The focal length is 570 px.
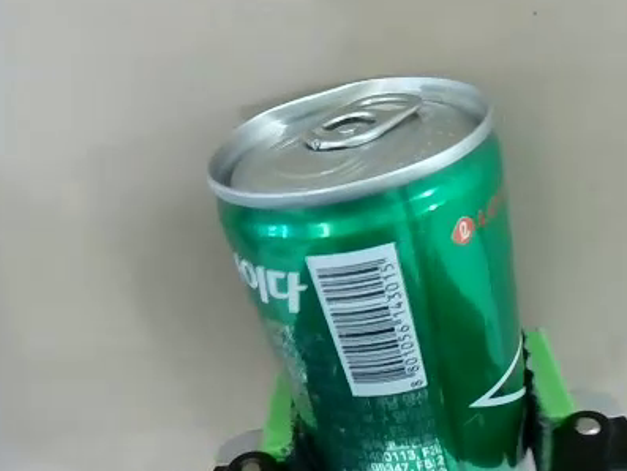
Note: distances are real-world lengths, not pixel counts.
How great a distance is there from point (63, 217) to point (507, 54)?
0.380ft

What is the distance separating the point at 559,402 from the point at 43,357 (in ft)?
0.48

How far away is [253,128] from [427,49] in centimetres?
4.1

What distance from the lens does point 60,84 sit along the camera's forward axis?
0.403 feet

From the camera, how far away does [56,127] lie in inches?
5.05

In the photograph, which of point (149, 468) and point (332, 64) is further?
point (149, 468)

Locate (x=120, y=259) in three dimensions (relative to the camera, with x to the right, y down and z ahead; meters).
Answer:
(-0.051, 0.007, 0.146)

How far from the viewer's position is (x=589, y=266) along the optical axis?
0.14 m

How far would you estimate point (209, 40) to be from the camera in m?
0.12

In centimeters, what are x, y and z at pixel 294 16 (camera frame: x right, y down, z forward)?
(-0.5, -4.6, 11.5)

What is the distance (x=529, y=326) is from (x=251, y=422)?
9.0 centimetres

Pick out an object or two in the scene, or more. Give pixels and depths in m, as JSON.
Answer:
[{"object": "green can", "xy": [384, 350], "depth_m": 0.094}]

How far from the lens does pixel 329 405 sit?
105 millimetres

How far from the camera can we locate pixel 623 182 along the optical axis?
13.2cm

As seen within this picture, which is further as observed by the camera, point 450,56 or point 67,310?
point 67,310

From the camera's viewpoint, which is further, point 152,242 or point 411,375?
point 152,242

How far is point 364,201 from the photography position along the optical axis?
8.2cm

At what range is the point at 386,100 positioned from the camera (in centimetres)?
11.2
